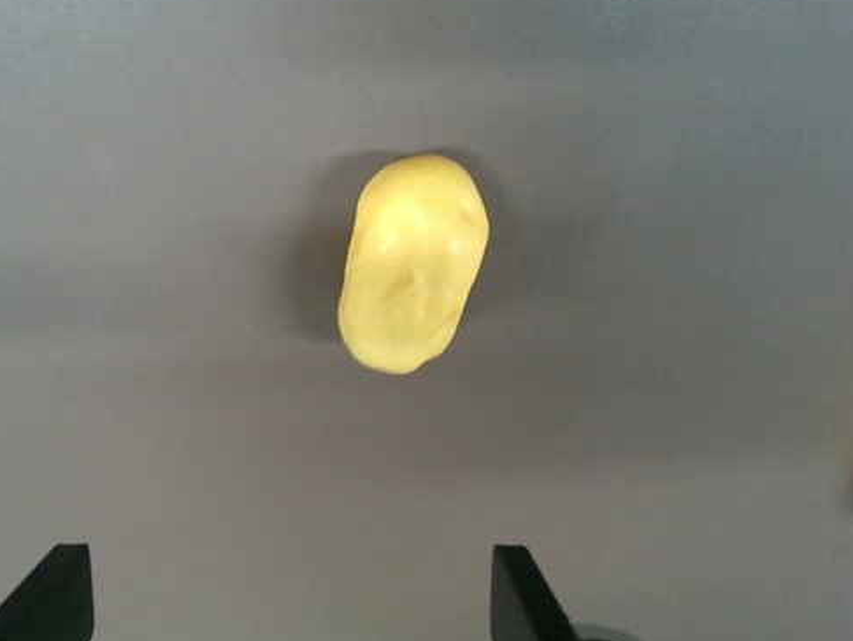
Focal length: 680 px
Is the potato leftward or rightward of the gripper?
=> Right
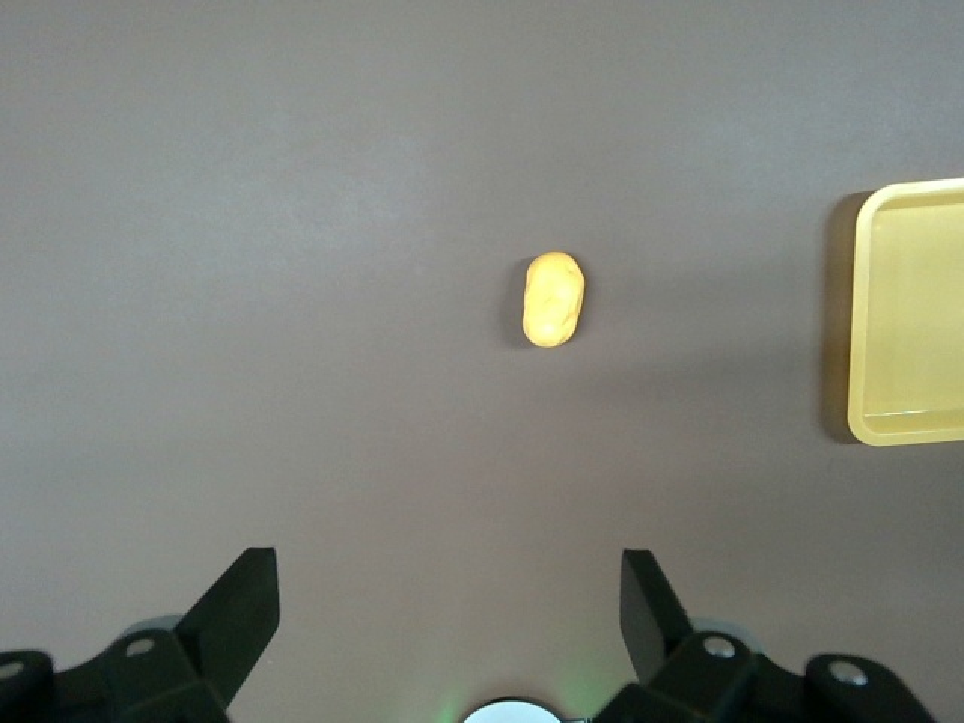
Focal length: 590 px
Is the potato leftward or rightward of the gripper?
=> Right
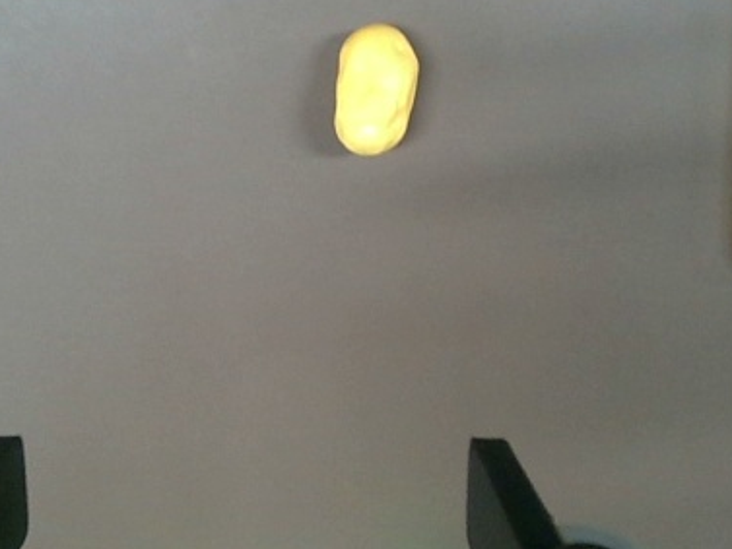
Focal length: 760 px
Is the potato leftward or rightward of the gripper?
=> Right
